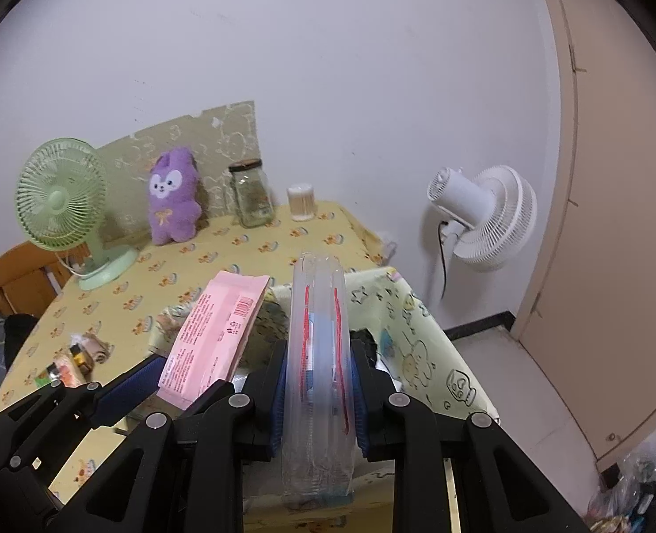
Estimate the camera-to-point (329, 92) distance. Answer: Its depth is about 56.0 centimeters.
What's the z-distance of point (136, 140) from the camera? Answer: 50.5 centimeters.
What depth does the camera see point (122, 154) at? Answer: Approximately 51.1 centimeters.
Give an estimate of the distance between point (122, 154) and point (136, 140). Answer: Close to 5.6 centimeters.
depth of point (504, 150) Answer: Looks like 70.0 centimeters.
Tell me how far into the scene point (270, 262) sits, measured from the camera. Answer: The camera is 43.9 centimeters from point (270, 262).
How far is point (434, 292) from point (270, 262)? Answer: Straight line: 71.2 centimeters.
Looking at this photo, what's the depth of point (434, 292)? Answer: Estimated at 95.0 centimeters.
